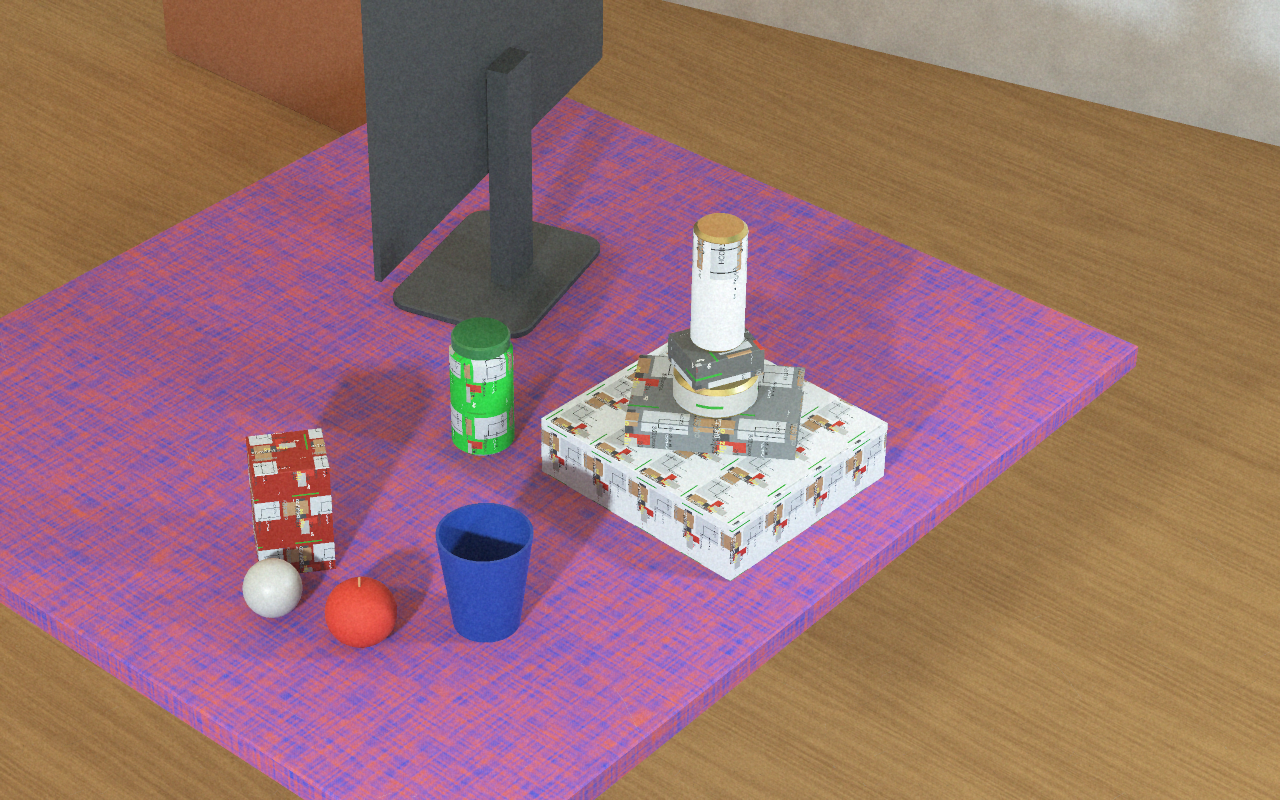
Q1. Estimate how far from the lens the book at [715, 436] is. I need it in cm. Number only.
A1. 282

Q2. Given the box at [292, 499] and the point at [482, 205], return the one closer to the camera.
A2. box at [292, 499]

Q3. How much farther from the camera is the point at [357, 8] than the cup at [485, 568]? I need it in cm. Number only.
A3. 217

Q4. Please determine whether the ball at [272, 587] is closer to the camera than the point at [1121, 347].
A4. yes

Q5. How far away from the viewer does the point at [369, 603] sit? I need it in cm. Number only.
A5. 266

